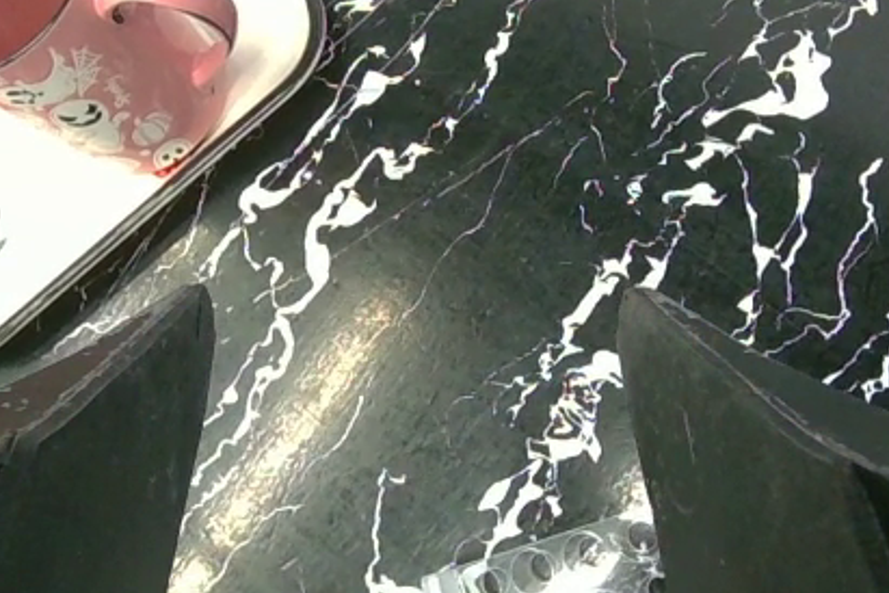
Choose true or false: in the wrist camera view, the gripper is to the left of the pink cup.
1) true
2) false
2
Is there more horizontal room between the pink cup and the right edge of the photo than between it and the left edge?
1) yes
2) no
1
